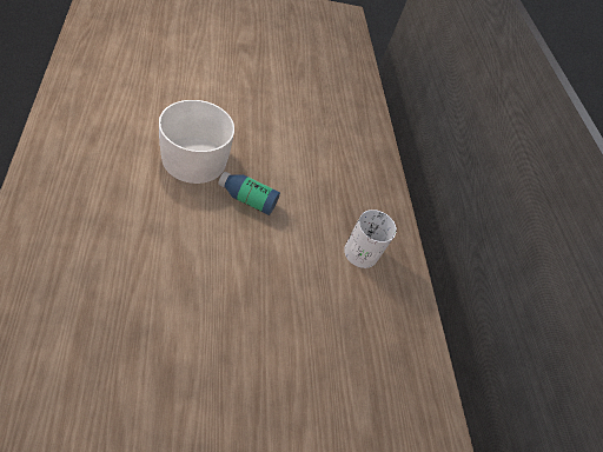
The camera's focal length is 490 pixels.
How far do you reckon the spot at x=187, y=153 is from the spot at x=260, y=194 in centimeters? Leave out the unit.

15.7

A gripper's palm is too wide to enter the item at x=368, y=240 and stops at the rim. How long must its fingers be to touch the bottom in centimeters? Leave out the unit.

8.8

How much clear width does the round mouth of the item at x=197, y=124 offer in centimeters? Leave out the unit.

13.8

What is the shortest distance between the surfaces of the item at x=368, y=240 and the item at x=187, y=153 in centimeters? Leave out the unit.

28.9

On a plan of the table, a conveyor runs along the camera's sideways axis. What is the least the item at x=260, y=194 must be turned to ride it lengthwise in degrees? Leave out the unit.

23

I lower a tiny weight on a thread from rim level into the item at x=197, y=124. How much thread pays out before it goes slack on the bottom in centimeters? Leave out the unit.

9.5

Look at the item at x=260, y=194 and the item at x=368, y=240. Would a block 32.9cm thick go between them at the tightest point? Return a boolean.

false

